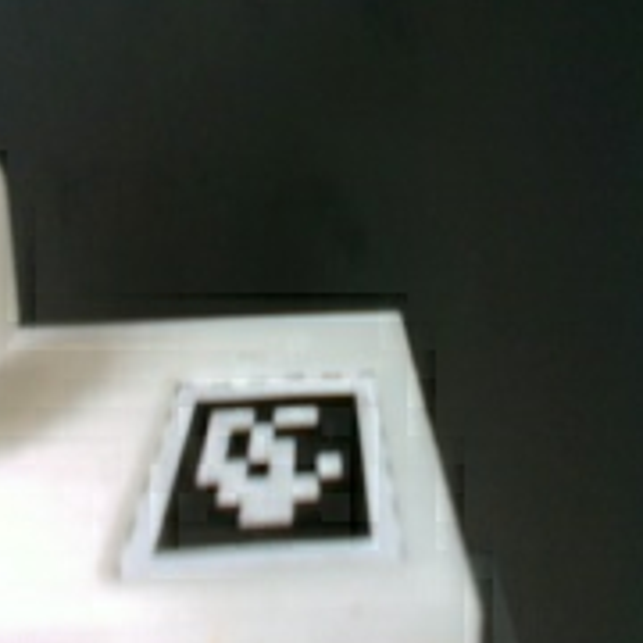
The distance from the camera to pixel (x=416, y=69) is 12.8 centimetres.
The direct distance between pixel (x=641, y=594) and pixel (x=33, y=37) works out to 16.9 centimetres.
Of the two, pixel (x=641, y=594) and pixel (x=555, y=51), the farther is pixel (x=641, y=594).
